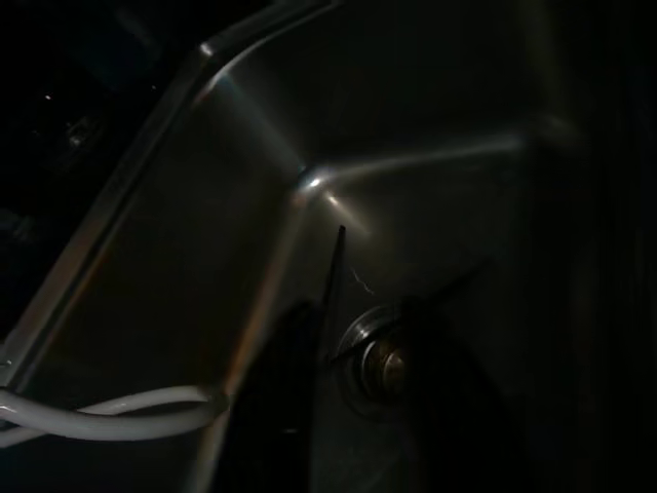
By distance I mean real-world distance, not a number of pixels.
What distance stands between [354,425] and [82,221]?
0.925ft

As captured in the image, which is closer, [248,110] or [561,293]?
[561,293]

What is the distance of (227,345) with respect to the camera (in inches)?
16.52

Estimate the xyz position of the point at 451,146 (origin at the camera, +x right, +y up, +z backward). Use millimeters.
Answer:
(122, 103, -429)

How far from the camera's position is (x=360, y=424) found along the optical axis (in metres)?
0.355

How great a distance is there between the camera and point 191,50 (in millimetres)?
438

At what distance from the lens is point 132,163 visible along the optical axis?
0.358m

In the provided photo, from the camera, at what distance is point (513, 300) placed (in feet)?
1.108

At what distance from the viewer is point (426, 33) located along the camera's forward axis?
34.8cm

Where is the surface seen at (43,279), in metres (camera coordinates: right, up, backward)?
(-0.218, -0.025, -0.311)

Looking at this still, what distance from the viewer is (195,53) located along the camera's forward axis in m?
0.429

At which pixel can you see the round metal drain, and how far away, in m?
[378,363], 0.373 m

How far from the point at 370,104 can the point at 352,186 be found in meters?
0.098

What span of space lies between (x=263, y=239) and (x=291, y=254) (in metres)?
0.035

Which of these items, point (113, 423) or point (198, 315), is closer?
point (113, 423)

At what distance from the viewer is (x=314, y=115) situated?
449 millimetres

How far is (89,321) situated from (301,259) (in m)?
0.219

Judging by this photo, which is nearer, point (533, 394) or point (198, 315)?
point (533, 394)
